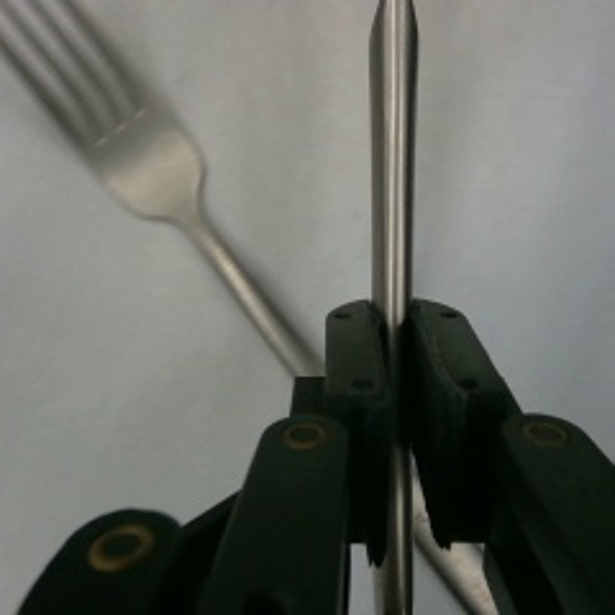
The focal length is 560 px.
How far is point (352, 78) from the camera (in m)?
0.143
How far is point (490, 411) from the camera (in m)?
0.070
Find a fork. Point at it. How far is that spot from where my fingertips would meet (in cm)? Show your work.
Where the fingertips would meet: at (393, 344), depth: about 11.4 cm
Fork: at (121, 126), depth: about 13.9 cm
Forward = object depth - fingertip depth = 13.9 - 11.4 = 2.5 cm
Right of the fingertips: about -6.6 cm
Down from the fingertips: about -5.3 cm
Distance = sqrt(forward^2 + right^2 + down^2) = sqrt(2.5^2 + (-6.6)^2 + (-5.3)^2) = 8.8 cm
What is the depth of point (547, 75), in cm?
14.6
